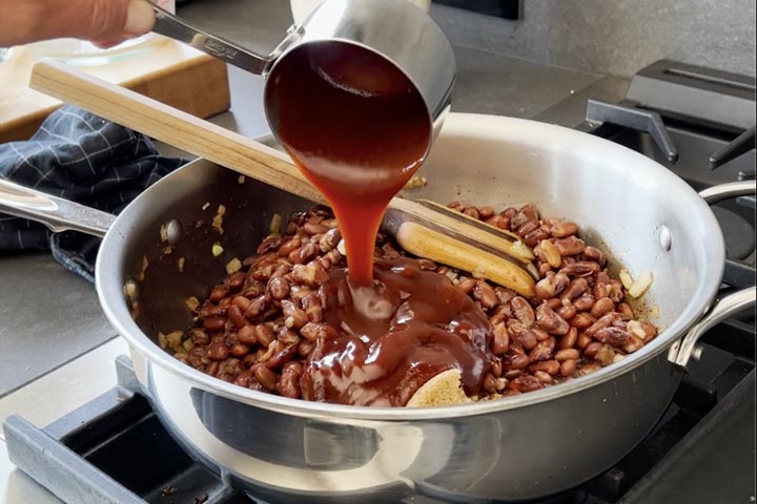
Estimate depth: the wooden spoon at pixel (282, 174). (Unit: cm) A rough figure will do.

I'd say 69 cm.

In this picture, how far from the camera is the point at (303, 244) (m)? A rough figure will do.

It's 0.72 m away.

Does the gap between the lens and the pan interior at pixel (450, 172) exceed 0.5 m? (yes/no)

Yes.

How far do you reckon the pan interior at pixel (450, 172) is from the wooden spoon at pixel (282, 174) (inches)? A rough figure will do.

approx 4 in

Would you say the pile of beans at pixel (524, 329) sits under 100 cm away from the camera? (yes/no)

Yes.

